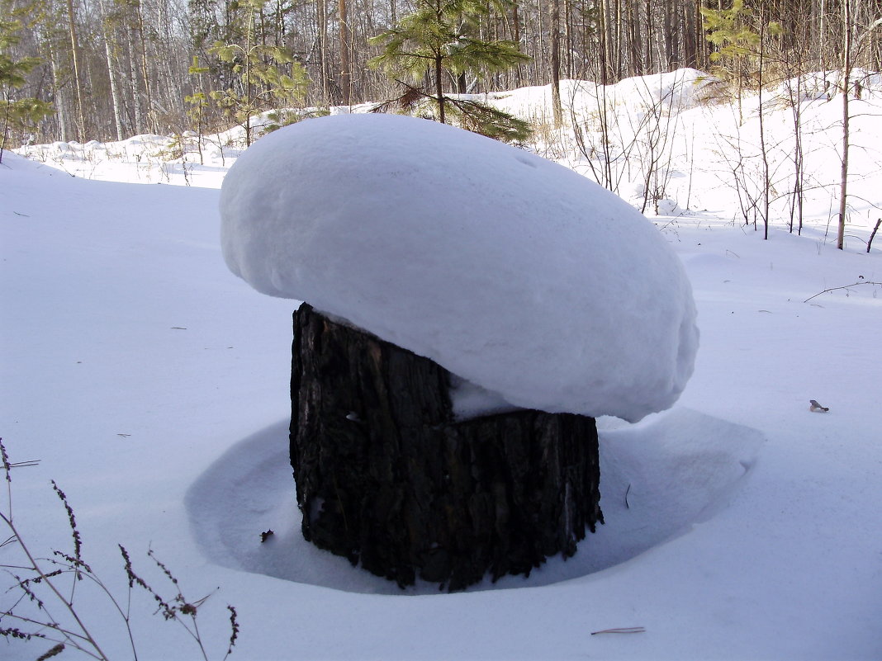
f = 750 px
(1) How long is the snow cap on stump at 467,259 in actual size in cm?
Solution: About 67.0 cm, I think.
